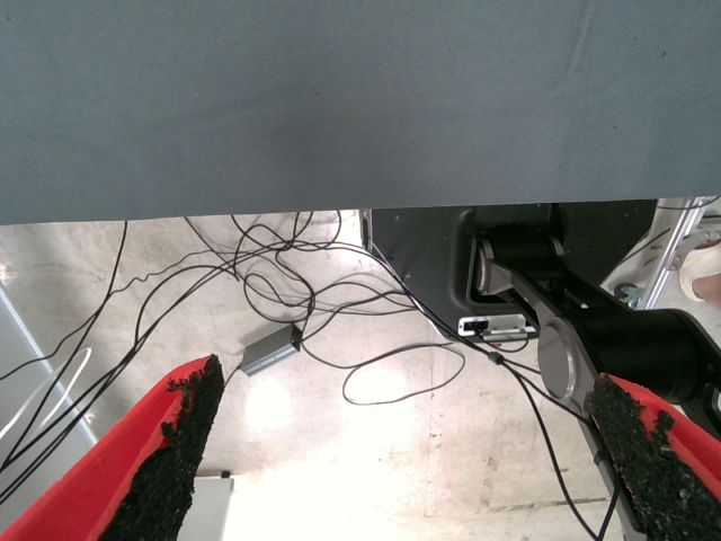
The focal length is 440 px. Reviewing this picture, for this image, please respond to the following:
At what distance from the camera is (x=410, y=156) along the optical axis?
0.775 ft

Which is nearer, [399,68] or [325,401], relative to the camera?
[399,68]

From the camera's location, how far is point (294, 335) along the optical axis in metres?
1.389

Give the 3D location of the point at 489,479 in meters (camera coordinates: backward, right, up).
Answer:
(-1.976, 0.551, -0.930)

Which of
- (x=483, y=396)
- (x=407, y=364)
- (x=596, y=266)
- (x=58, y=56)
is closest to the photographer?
(x=58, y=56)

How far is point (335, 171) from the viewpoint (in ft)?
0.784

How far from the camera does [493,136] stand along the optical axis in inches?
9.14

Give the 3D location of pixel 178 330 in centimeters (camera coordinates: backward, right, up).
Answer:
(-139.7, -60.6, -17.9)

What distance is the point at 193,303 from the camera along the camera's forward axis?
133.8 centimetres

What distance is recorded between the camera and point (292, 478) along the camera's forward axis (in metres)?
1.900

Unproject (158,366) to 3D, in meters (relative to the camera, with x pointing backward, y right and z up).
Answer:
(-1.484, -0.714, -0.314)

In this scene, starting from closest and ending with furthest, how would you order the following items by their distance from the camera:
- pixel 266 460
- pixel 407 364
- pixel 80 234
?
pixel 80 234, pixel 407 364, pixel 266 460

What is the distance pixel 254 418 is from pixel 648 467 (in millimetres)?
1732

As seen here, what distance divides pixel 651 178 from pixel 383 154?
157 millimetres

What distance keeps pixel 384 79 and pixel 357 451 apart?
179.3 centimetres

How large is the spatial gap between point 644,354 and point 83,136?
0.585m

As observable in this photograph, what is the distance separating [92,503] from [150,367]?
63.66 inches

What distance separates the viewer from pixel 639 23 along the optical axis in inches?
8.07

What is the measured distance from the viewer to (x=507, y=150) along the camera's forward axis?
0.237 meters

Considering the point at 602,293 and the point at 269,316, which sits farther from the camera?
the point at 269,316

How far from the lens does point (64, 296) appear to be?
1311 millimetres

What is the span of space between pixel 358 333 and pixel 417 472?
862 mm

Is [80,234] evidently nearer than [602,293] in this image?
No
